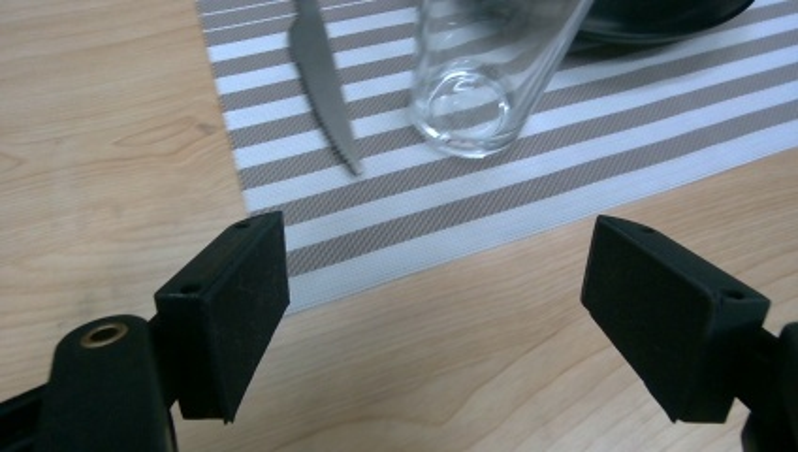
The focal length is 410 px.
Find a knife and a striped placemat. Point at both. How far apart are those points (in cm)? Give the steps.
Knife: pixel (324, 89), depth ≈ 20.2 cm
Striped placemat: pixel (565, 177), depth ≈ 19.2 cm
Offset in the image plane ≈ 12.4 cm
Depth offset = 20.2 - 19.2 = 1.0 cm
Straight-line distance = sqrt(offset in the image plane^2 + depth offset^2) = sqrt(12.4^2 + 1.0^2) = 12.4 cm
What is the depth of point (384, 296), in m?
0.165
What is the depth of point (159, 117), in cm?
19.3
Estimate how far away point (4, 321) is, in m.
0.153
